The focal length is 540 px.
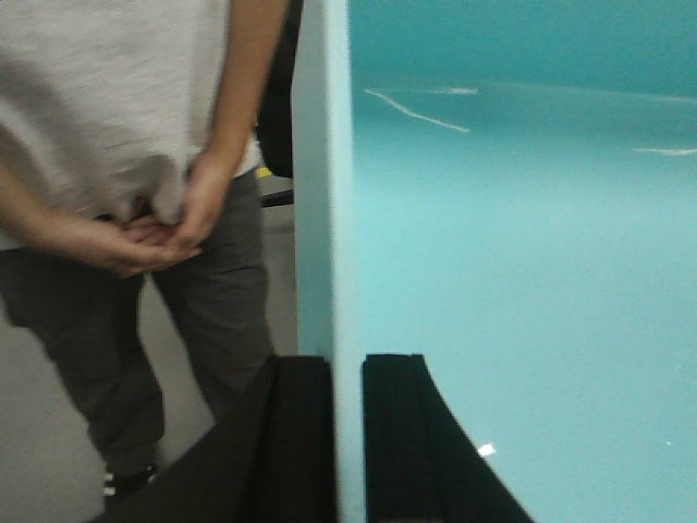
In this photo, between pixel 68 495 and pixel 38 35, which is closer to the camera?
pixel 38 35

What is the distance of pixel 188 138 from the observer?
582 mm

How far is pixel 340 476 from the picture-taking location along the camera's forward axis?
8.9cm

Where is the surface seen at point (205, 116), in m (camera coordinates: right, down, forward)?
(-0.140, -0.136, 0.598)

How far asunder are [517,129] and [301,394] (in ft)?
0.57

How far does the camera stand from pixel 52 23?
17.08 inches

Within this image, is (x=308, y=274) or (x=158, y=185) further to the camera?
(x=158, y=185)

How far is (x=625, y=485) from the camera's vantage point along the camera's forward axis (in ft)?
0.69

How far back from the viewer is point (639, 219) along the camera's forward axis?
23.3cm

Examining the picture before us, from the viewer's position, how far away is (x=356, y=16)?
23.7cm

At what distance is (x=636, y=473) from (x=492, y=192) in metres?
0.12

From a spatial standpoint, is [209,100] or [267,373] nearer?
[267,373]

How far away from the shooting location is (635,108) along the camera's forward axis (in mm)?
250

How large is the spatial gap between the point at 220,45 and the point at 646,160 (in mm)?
454

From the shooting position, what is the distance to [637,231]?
9.11 inches

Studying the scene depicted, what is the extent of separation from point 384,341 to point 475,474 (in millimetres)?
143

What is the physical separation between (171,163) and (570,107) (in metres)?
0.41

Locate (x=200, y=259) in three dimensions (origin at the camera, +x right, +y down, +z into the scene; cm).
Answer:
(-18.3, 2.9, 75.3)

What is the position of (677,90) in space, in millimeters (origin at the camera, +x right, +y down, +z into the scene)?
(160, -69, 252)

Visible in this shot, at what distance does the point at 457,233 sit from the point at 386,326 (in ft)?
0.17

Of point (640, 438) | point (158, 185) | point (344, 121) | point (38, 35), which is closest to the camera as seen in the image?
point (344, 121)

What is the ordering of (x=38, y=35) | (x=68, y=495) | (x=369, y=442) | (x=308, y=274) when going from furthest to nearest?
(x=68, y=495) > (x=38, y=35) > (x=308, y=274) > (x=369, y=442)

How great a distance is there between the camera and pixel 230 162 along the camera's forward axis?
0.63 m
